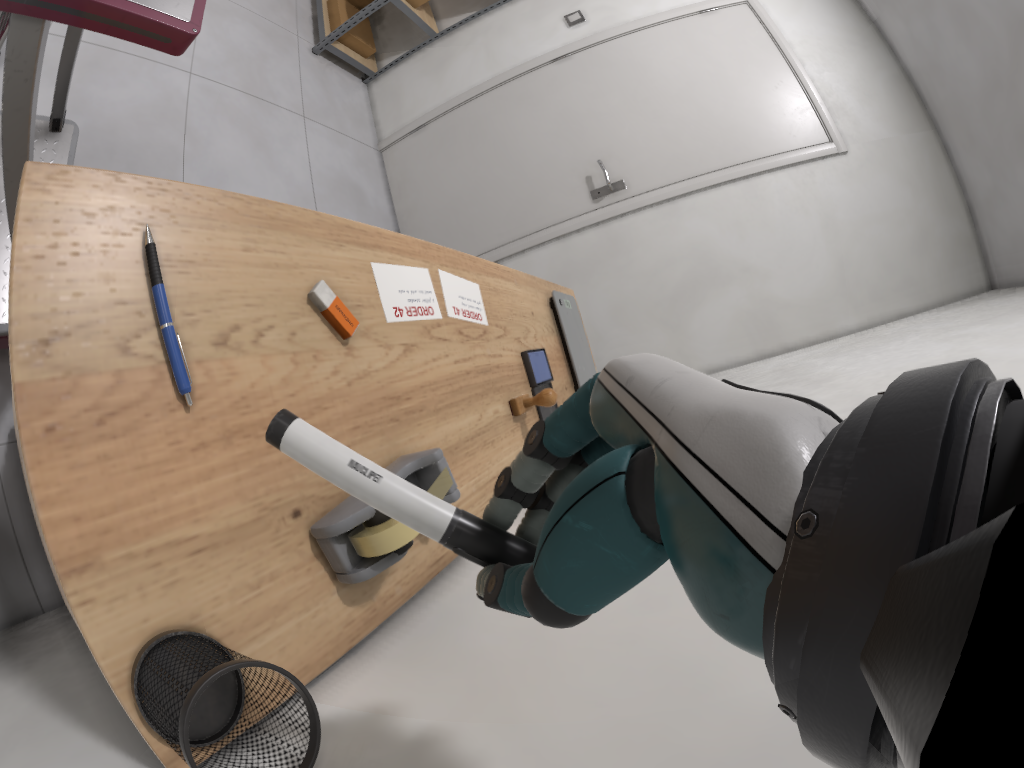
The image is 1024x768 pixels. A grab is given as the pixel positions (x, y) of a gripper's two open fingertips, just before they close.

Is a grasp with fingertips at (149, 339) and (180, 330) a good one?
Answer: Yes

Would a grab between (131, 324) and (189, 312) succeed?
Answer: Yes

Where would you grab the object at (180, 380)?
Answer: [[142, 319], [178, 311]]

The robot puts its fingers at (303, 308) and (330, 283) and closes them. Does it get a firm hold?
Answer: Yes

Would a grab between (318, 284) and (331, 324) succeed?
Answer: No

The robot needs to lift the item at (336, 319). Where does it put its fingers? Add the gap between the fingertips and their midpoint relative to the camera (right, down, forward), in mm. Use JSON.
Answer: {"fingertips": [[300, 284], [357, 338]], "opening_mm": 86, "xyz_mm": [-179, -71, 396]}

